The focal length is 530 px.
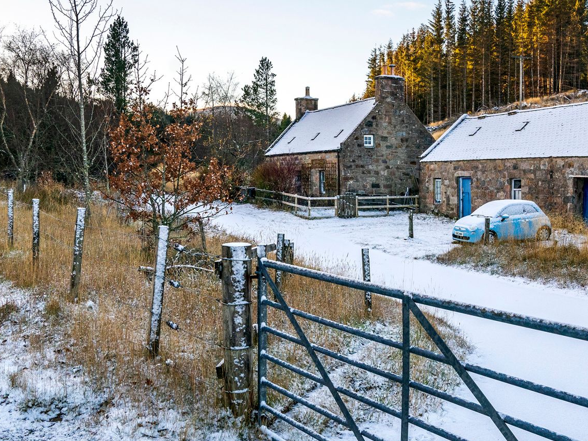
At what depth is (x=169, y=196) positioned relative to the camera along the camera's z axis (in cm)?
1273

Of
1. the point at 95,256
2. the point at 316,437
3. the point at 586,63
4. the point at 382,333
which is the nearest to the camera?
the point at 316,437

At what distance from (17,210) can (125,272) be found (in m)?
8.69

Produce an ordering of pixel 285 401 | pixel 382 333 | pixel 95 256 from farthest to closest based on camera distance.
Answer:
pixel 95 256, pixel 382 333, pixel 285 401

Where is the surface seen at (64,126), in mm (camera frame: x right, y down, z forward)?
(-9876, -4061, 24289)

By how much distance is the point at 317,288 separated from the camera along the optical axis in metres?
9.08

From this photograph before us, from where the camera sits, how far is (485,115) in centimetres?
2720

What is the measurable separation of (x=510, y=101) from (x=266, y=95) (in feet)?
106

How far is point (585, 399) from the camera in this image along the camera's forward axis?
2215 mm

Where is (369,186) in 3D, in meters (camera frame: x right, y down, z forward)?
(4.51, -2.02, 30.97)

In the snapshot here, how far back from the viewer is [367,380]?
6.12 meters

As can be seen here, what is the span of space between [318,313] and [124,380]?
3.16 meters

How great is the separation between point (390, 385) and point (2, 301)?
19.2 ft

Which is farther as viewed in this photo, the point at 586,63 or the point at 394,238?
the point at 586,63

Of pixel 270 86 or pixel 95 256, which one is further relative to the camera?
pixel 270 86

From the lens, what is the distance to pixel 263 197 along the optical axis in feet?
112

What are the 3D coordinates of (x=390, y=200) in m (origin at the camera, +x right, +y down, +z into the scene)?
(5.63, -1.18, 30.35)

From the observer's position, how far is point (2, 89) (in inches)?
903

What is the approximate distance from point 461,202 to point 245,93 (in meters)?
52.2

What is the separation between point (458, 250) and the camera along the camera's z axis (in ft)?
50.6

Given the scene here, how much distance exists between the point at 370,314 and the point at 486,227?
9.04 m

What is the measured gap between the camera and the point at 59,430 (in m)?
4.79

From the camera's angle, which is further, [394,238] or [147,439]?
[394,238]
